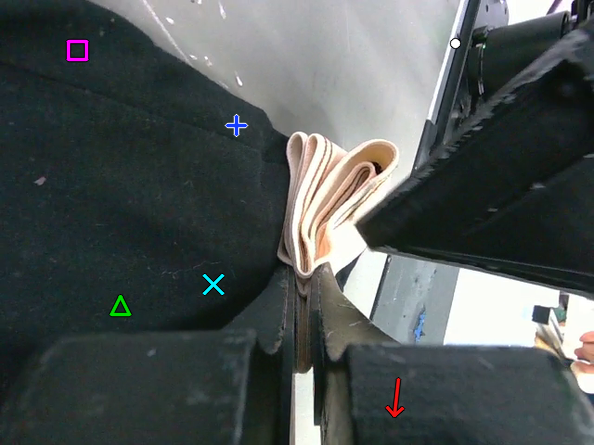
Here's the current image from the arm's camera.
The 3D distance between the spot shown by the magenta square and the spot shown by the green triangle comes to 6.7 centimetres.
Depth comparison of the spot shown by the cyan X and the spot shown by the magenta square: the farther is the spot shown by the cyan X.
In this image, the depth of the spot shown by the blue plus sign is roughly 12.3 centimetres.
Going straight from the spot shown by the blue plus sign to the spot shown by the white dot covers 23.5 centimetres.
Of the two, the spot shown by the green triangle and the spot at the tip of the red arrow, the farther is the spot shown by the green triangle.
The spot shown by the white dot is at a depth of 27.8 centimetres.
